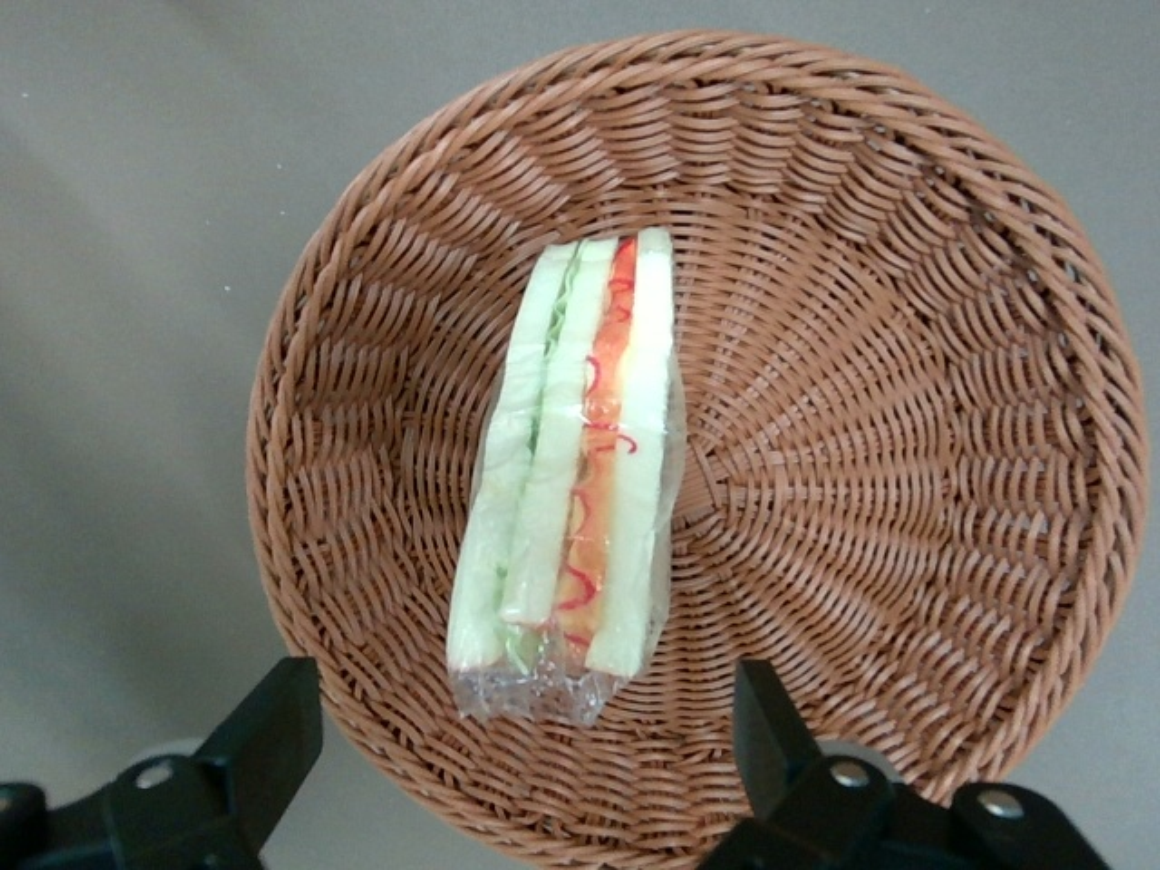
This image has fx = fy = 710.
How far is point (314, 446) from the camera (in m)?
0.250
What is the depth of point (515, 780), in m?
0.272
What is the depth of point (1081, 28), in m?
0.245
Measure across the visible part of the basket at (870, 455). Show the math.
Physical span ≈ 28.7 cm
Edge pixels: (260, 558), (1123, 326)
Apparent span = √((1123 - 260)² + (558 - 326)²) = 894 px
